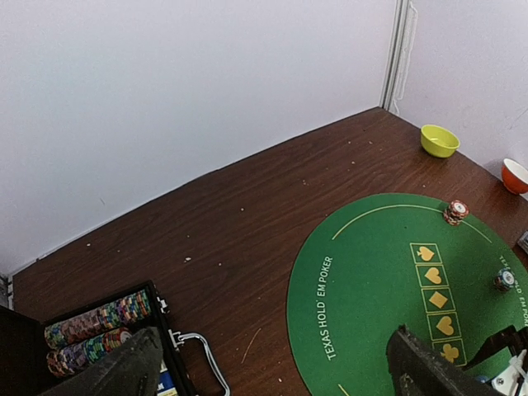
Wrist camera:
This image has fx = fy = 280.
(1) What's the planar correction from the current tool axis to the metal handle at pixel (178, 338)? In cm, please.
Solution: 12.3cm left / 20.2cm down
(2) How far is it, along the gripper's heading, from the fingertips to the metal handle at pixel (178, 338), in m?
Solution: Roughly 0.150m
